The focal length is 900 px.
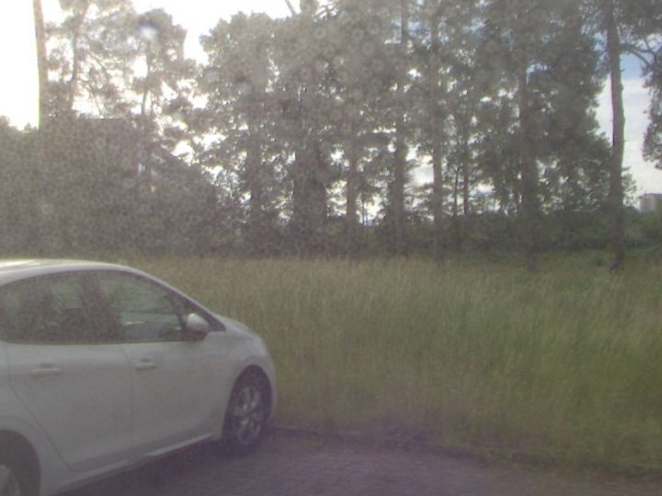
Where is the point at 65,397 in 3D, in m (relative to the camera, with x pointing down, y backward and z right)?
(0.79, -4.84, -1.46)

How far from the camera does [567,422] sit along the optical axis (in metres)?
6.91

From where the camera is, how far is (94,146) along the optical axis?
2507 inches

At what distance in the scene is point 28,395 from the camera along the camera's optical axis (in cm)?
458

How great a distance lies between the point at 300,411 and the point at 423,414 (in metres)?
1.02

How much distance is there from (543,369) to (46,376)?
5.65 m

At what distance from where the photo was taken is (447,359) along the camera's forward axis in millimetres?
8915

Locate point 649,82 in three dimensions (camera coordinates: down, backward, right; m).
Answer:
(-8.15, -47.85, 16.15)

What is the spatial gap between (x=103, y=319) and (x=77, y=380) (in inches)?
19.1

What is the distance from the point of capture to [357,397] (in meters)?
7.76

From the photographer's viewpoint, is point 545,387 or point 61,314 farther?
point 545,387

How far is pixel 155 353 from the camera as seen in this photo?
5.60 metres

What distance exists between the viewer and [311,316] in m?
11.4

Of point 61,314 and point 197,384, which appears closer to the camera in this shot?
point 61,314

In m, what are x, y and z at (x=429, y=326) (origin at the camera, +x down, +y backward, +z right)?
(0.96, -11.50, 1.22)

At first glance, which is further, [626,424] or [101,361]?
[626,424]

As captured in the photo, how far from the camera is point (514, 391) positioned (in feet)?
24.9

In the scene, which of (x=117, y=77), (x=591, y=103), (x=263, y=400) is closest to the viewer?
(x=263, y=400)

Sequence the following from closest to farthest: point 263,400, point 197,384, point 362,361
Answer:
point 197,384
point 263,400
point 362,361

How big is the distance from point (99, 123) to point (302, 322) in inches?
2229

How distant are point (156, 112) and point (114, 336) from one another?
58285 millimetres

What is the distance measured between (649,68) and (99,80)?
112ft

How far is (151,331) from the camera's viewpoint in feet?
18.8
